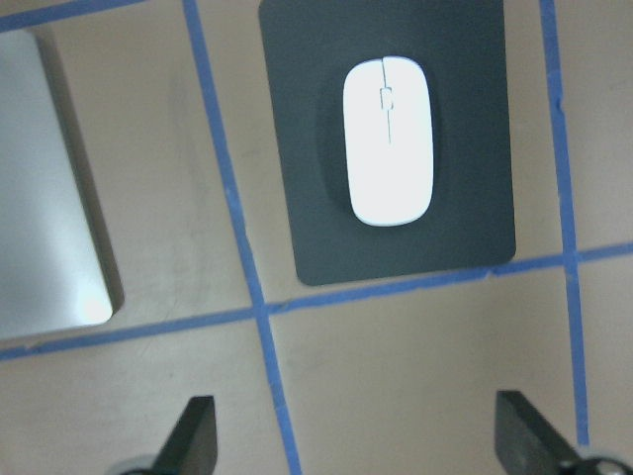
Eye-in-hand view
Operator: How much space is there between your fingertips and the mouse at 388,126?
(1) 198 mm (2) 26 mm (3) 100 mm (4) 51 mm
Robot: 1
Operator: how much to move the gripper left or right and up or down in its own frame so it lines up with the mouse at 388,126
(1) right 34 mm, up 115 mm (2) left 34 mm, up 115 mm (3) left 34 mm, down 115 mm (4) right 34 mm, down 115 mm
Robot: 1
